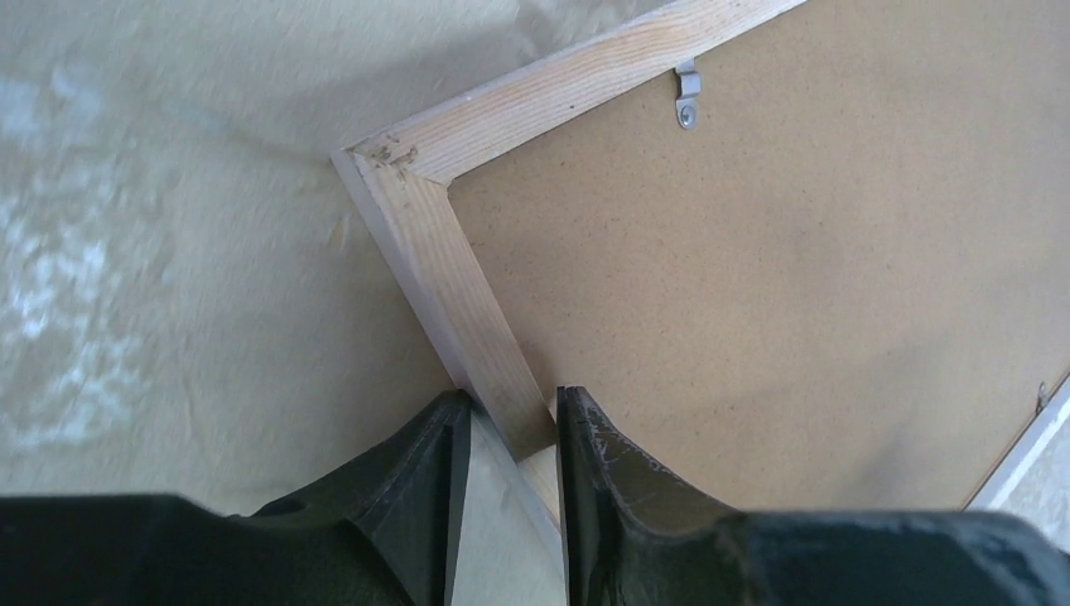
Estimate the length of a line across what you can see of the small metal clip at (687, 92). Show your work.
Real size ≈ 2.0 cm
Endpoints: (687, 61), (689, 129)
Size in the image = sqrt((689 - 687)^2 + (129 - 61)^2) = 68 px
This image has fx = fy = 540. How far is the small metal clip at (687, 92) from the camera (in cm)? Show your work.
Distance from the camera = focal length * real size / size in the image = 540 * 2.0 / 68 = 15.9 cm
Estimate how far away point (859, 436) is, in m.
0.253
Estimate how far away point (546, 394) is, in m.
0.165
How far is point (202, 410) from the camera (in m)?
0.122
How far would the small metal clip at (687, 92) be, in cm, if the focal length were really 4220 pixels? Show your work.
Distance from the camera = focal length * real size / size in the image = 4220 * 2.0 / 68 = 124.1 cm
